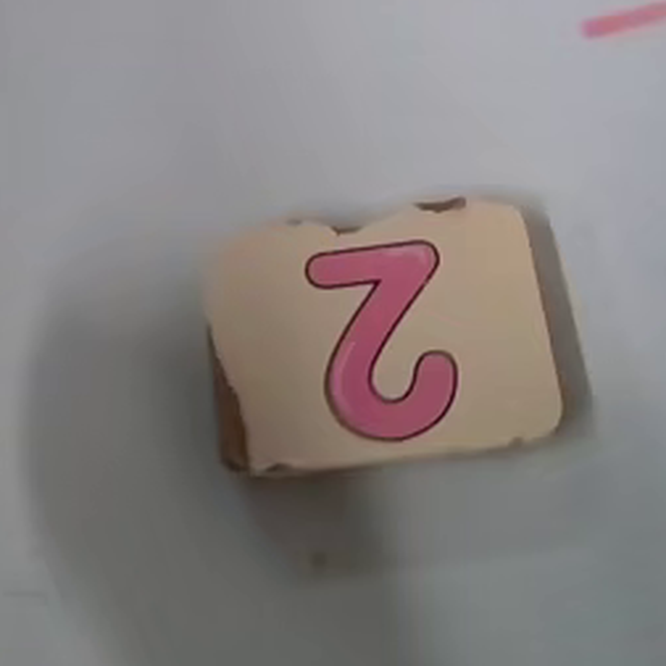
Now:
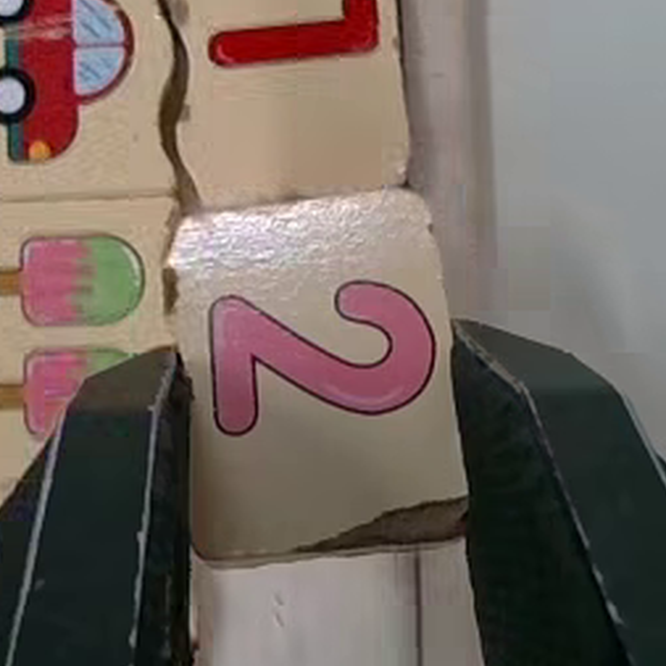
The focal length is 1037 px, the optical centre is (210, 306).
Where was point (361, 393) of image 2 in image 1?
moved
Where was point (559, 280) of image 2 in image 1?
out of view
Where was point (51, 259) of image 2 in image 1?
out of view
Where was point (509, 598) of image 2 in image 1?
on the gripper
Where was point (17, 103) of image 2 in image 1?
out of view
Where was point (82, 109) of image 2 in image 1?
out of view
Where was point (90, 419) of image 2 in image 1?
on the gripper
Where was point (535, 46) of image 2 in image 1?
out of view
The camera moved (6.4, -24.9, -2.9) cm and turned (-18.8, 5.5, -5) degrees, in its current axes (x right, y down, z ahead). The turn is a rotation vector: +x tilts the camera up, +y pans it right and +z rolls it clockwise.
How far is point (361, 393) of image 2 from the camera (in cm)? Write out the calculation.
Same point in image 1: it moved, so can't triangulate
Depth ≈ 9.3 cm
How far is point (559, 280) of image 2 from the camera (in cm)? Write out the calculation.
Same point in image 1: out of view, so can't triangulate
Depth ≈ 12.8 cm
